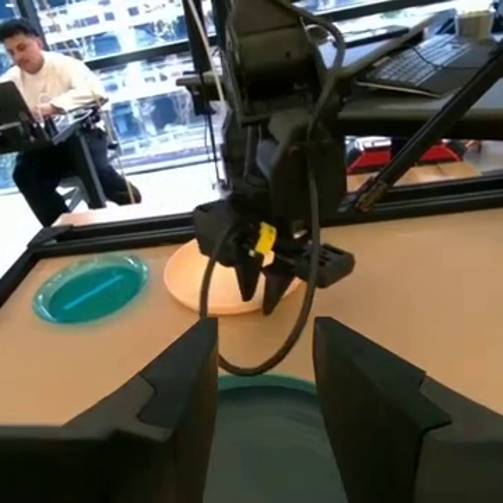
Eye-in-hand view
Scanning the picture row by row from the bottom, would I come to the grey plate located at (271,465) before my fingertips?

Yes.

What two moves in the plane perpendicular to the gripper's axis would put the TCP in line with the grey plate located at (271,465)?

Aligning the claw with the grey plate located at (271,465) in gripper coordinates takes 25 millimetres to the right and 197 millimetres down.

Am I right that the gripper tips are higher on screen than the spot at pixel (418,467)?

Yes.

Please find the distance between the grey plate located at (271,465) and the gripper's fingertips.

The grey plate is located 253 millimetres from the end effector's fingertips.

